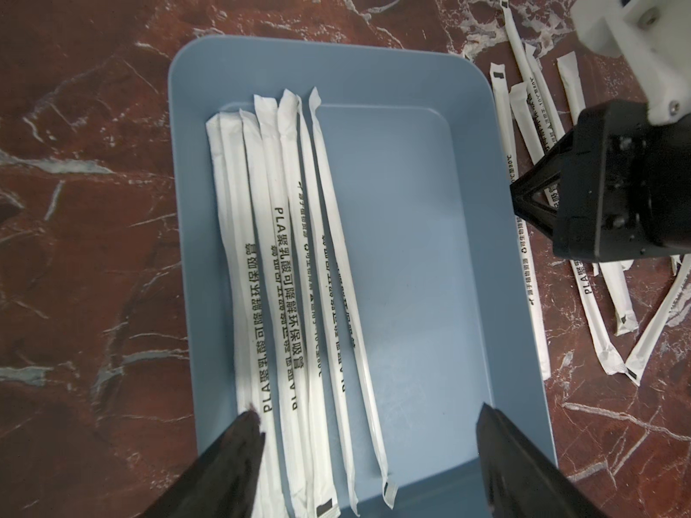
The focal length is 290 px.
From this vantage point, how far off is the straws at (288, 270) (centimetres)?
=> roughly 17.7 cm
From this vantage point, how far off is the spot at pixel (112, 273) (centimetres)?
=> roughly 16.9 cm
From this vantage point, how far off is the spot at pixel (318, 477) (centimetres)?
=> roughly 16.6 cm
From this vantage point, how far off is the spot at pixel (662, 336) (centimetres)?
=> roughly 23.4 cm
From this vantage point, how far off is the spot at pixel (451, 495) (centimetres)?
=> roughly 17.7 cm
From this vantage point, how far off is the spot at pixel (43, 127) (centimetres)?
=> roughly 17.1 cm
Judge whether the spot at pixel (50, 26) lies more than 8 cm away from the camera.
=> yes
